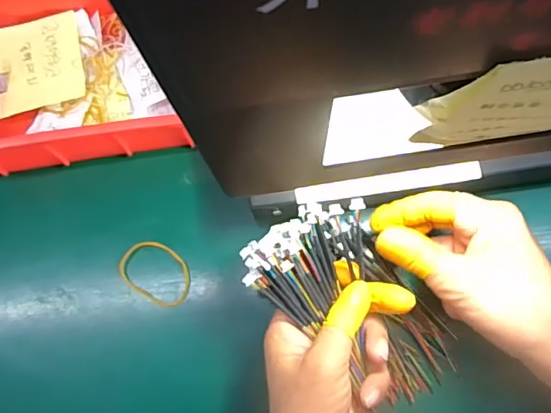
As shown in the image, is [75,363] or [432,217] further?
[75,363]

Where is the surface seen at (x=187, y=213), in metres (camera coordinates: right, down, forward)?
(-0.066, 0.005, 0.372)

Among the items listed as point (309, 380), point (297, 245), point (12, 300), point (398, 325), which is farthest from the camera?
point (12, 300)

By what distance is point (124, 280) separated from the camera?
1.186 ft

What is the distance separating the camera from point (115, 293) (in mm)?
360

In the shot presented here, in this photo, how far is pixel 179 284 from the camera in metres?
0.358

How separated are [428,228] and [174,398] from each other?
207 millimetres

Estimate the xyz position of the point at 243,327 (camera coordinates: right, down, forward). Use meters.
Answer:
(-0.023, 0.085, 0.350)

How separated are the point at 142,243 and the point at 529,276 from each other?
0.833 feet

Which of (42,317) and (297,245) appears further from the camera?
(42,317)

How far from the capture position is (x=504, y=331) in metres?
0.256

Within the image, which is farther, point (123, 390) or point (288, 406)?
point (123, 390)

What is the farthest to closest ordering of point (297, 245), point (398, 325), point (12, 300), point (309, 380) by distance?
1. point (12, 300)
2. point (398, 325)
3. point (297, 245)
4. point (309, 380)

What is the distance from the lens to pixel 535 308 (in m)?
0.252

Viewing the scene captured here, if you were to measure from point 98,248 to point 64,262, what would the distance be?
2.8cm

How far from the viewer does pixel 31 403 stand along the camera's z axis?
0.349m

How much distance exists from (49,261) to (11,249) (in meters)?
0.032

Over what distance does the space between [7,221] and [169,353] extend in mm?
162

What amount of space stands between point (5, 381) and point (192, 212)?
17.7 cm

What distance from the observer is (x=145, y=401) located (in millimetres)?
345

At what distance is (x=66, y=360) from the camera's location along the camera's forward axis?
1.162 feet

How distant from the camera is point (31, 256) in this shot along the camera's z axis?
373mm

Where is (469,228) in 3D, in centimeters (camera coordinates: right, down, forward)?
(10.8, 1.2, 27.8)
